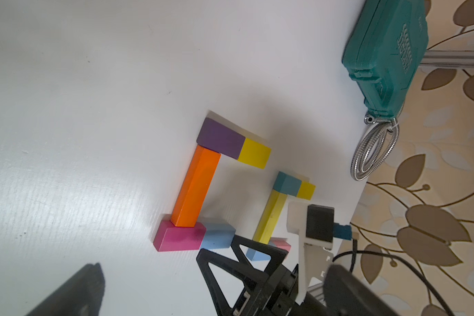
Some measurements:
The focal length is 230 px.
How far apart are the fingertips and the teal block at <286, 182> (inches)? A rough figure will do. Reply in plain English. The teal block at <286, 182> sits 12 in from the gripper's fingertips.
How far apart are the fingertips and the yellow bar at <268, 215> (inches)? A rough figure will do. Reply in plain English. The yellow bar at <268, 215> sits 12 in from the gripper's fingertips.
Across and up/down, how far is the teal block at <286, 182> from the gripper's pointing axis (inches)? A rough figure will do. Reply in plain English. Aligning the claw with the teal block at <286, 182> in the gripper's frame takes 5 in to the right and 5 in down.
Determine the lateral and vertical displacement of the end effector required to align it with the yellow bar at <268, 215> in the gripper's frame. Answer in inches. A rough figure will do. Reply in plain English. To center the yellow bar at <268, 215> on the tool axis, the gripper moves 4 in to the right and 7 in down.
